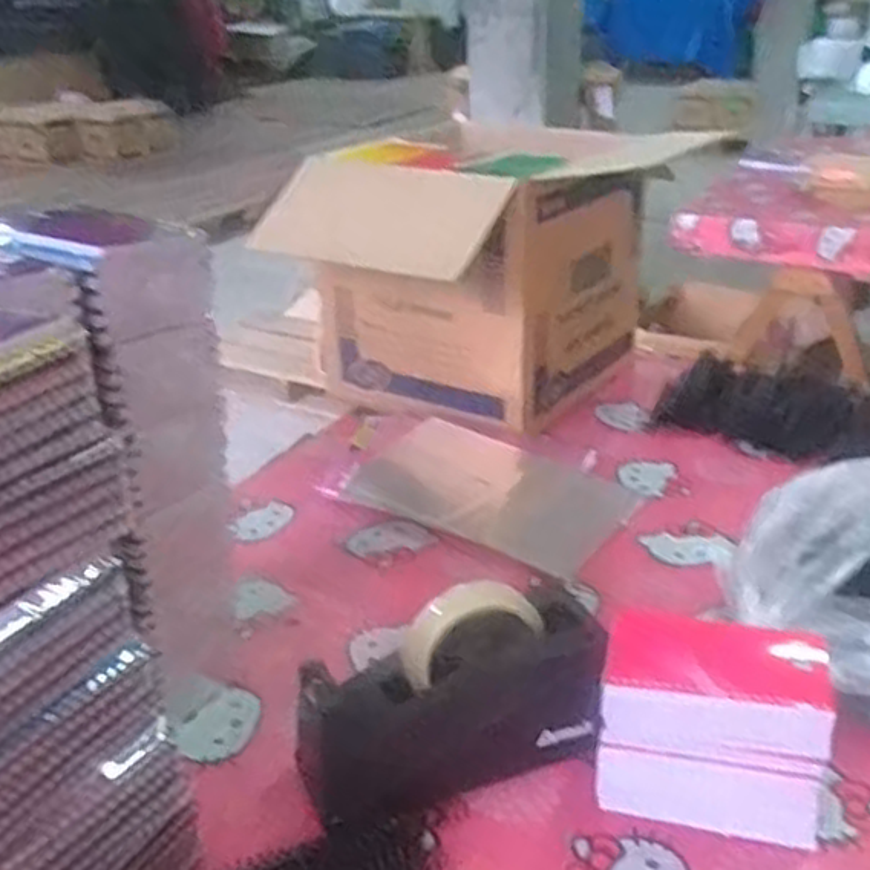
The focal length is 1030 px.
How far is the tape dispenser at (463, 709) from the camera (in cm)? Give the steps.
Endpoints: (296, 761), (606, 656)
Real span ≈ 21.2 cm
Span in pixels = √((606 − 296)² + (761 − 656)²) = 327 px
Depth = focal length × real span ÷ span in pixels = 1030 × 21.2 ÷ 327 = 66.8 cm
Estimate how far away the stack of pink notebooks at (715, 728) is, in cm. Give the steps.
Endpoints: (600, 707), (832, 743)
Real span ≈ 14.6 cm
Span in pixels = √((832 − 600)² + (743 − 707)²) = 235 px
Depth = focal length × real span ÷ span in pixels = 1030 × 14.6 ÷ 235 = 64.0 cm
